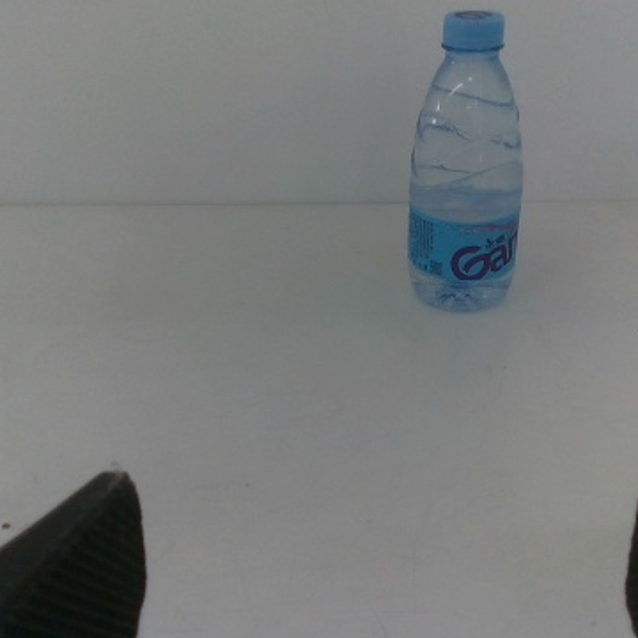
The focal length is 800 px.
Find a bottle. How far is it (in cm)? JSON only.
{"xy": [465, 185], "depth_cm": 44.0}
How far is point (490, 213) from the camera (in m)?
0.443
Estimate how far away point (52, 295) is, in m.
0.509
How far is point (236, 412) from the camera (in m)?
0.402
